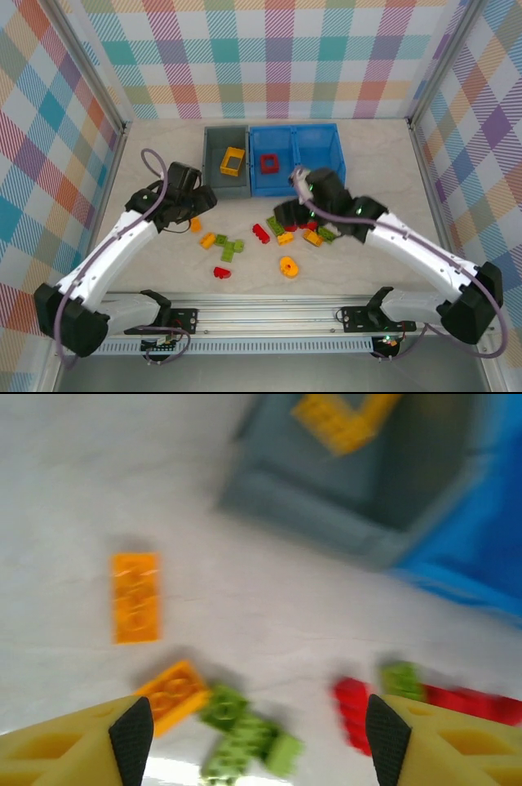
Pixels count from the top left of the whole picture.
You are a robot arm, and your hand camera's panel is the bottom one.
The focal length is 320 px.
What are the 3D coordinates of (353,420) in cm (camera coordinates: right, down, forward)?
(9.3, -16.4, 30.5)

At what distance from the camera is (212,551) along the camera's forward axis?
0.871 ft

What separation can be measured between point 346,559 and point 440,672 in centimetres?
16.5

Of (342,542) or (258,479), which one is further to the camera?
(342,542)

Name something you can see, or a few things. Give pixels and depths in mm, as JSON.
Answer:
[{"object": "orange brick", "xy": [136, 598], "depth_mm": 226}]

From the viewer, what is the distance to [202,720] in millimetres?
236

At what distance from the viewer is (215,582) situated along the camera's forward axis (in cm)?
26.5

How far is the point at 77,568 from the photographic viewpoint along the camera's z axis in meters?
0.23

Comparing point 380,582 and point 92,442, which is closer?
point 92,442

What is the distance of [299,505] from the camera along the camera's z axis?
22.8 centimetres

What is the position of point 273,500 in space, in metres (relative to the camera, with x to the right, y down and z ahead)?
(0.012, -0.064, 0.224)

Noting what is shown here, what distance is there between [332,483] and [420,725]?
269 mm

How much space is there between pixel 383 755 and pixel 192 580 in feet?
0.67

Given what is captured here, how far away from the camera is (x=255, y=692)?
273mm

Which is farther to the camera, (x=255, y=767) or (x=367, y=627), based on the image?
(x=367, y=627)

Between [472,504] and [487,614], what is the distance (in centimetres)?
21.2

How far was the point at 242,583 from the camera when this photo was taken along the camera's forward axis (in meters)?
0.27

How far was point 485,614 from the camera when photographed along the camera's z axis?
1.201ft
